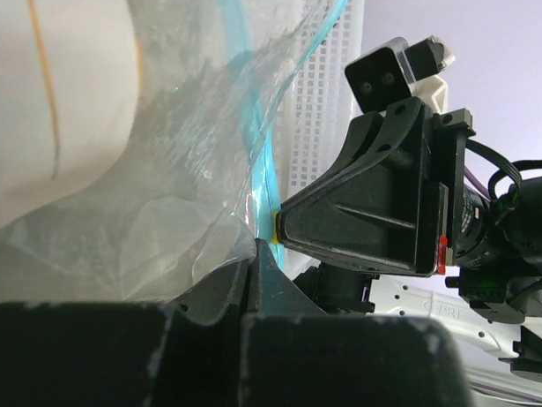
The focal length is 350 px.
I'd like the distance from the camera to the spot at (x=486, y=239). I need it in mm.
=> about 230 mm
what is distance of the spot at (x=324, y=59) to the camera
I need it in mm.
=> about 463 mm
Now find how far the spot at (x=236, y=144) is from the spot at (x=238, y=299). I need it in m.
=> about 0.186 m
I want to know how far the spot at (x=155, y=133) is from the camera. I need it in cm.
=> about 24.9 cm
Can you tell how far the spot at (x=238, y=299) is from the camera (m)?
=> about 0.082 m
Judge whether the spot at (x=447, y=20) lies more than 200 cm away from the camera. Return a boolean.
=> false
